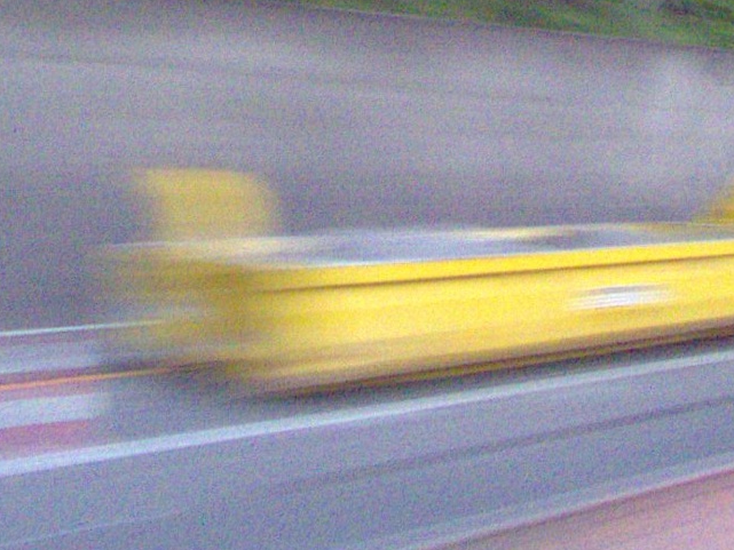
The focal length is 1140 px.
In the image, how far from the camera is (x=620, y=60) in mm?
14129

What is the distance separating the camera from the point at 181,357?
27.3 ft

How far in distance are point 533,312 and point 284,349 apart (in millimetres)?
1918

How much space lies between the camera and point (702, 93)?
15.3 metres

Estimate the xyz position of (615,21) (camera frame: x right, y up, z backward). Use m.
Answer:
(3.82, 3.74, -16.95)

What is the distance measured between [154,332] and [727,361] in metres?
4.52

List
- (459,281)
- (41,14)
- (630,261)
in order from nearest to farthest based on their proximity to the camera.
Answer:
(459,281) → (630,261) → (41,14)

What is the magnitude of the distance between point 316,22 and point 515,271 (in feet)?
14.7

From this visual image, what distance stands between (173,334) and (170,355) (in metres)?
0.19

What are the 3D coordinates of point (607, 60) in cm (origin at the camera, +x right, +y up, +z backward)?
(304, 261, -1401)

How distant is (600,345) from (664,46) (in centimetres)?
638

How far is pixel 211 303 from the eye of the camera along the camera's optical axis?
8.29m

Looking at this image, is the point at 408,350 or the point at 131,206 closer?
the point at 408,350

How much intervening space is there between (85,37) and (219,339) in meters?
3.58

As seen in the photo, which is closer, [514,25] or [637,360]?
[637,360]

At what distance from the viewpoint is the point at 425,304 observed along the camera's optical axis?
24.5ft

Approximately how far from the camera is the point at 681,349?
972cm

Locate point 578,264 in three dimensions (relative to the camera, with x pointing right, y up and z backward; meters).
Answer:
(1.58, 0.07, -8.35)

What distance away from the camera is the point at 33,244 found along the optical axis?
9.88 m

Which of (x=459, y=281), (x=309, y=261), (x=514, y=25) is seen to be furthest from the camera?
(x=514, y=25)

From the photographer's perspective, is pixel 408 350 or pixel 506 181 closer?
pixel 408 350

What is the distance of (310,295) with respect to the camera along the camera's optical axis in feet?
22.9

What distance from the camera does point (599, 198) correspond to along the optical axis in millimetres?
14141
